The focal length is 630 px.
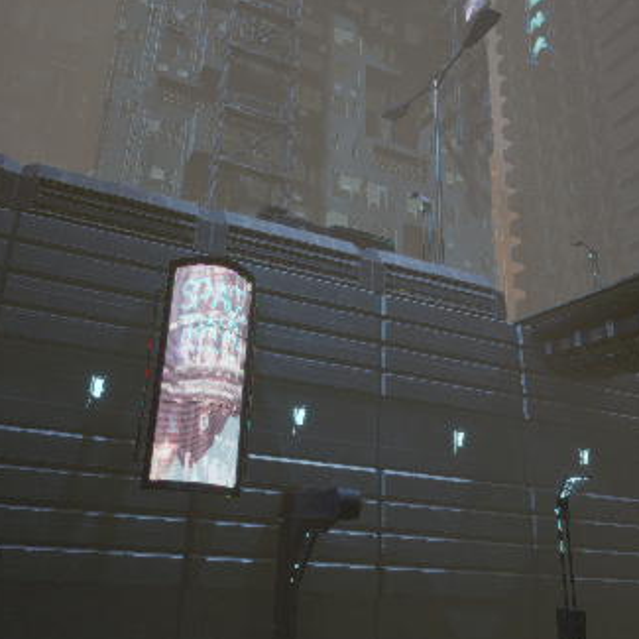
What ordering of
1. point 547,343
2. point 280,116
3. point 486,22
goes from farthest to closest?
1. point 280,116
2. point 486,22
3. point 547,343

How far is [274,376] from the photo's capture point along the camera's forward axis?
1938cm

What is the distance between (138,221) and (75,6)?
6800cm

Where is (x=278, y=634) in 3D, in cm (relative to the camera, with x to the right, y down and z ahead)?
(-117, 841, 1702)

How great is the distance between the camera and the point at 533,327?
24735 mm

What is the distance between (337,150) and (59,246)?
1082 inches

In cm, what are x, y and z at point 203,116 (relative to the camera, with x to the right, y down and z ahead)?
(-686, -1184, 3598)

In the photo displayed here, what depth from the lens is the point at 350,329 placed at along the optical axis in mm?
21141

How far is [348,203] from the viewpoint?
134 ft

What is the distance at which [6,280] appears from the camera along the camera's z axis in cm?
1652

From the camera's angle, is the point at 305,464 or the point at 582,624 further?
the point at 305,464

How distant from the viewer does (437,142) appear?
30.1 m

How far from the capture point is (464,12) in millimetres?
46353

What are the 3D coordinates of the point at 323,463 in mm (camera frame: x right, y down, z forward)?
(46, 4450, 19793)

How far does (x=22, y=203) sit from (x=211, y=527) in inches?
422

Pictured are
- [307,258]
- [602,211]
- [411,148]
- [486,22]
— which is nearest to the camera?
[307,258]

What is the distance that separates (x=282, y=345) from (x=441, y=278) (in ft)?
24.6

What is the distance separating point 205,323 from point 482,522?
1124cm

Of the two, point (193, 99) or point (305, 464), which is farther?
point (193, 99)

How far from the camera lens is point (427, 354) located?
73.4 ft

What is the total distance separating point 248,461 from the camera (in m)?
18.3

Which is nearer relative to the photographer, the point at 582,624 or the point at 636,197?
the point at 582,624

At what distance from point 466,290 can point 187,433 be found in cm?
1229
